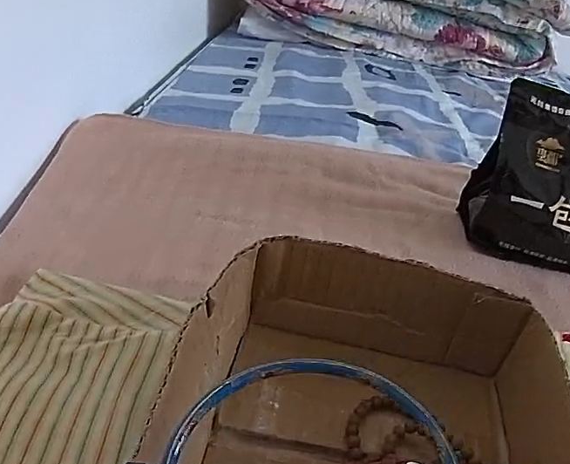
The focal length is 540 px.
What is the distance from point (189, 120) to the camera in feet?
2.109

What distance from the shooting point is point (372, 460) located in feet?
0.760

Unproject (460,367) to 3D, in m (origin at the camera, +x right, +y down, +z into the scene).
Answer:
(0.105, 0.078, 0.302)

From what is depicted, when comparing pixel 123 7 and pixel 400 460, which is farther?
pixel 123 7

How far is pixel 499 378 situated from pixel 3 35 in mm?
433

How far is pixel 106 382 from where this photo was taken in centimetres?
26.6

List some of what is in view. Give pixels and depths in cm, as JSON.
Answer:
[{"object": "striped yellow cloth", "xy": [26, 415], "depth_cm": 24.0}, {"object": "open cardboard box", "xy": [209, 345], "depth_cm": 24.8}, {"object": "tan blanket", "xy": [218, 188], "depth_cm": 47.1}]

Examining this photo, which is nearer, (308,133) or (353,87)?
(308,133)

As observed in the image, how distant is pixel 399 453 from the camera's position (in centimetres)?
24.2

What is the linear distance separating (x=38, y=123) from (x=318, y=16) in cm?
75.9

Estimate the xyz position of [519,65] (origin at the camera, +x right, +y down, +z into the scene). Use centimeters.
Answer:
(52.1, -39.9, 110.8)

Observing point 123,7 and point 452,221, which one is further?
point 123,7

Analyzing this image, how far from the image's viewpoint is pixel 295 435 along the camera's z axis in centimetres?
24.8

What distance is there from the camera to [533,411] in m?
0.242

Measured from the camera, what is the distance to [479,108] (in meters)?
0.878

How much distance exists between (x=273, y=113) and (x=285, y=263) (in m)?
0.432

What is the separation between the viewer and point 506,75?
1.122 meters

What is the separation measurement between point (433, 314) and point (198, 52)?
83.6 cm
